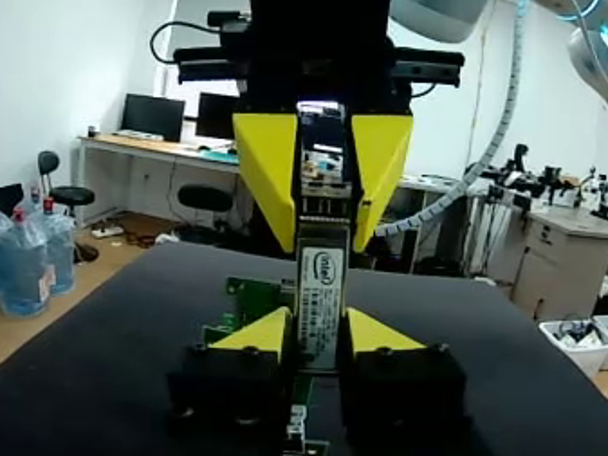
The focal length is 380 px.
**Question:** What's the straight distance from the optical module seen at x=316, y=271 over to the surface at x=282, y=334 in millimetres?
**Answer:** 21

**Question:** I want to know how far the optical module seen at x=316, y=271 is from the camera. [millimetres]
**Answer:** 109

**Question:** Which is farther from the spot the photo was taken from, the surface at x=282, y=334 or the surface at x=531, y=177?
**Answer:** surface at x=531, y=177

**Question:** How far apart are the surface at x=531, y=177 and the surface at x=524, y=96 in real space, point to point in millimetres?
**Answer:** 1229

